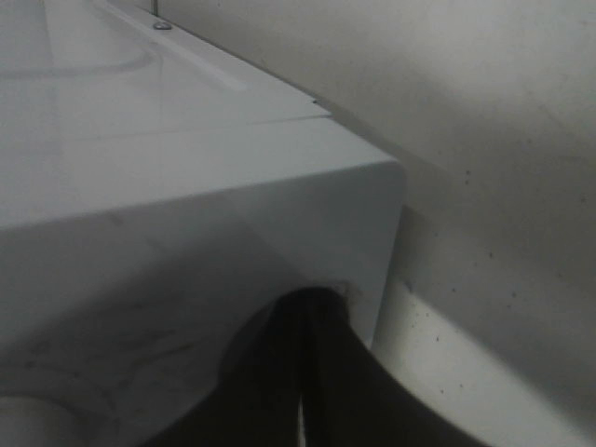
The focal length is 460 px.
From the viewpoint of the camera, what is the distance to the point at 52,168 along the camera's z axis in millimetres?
84

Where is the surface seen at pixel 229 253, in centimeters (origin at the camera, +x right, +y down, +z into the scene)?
(-1.3, 0.9, 8.9)

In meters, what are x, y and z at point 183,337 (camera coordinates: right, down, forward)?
(-0.022, 0.026, 0.091)

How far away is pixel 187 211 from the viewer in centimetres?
8.1

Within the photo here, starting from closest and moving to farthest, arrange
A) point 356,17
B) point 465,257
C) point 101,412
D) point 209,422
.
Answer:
point 209,422 → point 101,412 → point 465,257 → point 356,17

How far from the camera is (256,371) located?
0.262ft

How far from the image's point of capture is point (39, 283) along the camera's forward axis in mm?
72

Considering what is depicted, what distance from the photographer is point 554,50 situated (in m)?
0.093

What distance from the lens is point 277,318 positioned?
0.099 metres

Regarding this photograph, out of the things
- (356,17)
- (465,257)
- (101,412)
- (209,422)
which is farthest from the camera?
(356,17)

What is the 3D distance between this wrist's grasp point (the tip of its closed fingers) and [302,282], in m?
0.023

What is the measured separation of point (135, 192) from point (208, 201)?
0.012m

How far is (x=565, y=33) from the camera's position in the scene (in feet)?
0.299

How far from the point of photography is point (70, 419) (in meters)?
0.084

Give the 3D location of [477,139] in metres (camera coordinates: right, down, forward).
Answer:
(0.043, -0.016, 0.112)

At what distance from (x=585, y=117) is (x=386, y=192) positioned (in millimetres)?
41

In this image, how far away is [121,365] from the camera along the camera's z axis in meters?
0.086

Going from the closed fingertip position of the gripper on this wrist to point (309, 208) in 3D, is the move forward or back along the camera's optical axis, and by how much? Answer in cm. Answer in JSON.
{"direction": "back", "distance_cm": 2.5}

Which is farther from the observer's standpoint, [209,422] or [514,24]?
[514,24]

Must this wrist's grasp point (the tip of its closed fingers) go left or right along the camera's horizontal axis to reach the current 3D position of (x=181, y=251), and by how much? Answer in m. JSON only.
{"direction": "left", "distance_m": 0.021}

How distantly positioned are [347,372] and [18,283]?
5.4cm

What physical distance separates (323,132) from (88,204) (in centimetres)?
6.1

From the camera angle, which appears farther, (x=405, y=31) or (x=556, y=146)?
(x=405, y=31)

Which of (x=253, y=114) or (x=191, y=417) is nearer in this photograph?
(x=191, y=417)

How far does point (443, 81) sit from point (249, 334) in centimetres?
7.8

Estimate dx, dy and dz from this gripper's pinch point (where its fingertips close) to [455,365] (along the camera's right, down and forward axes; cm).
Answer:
(4.3, 1.3, 0.9)
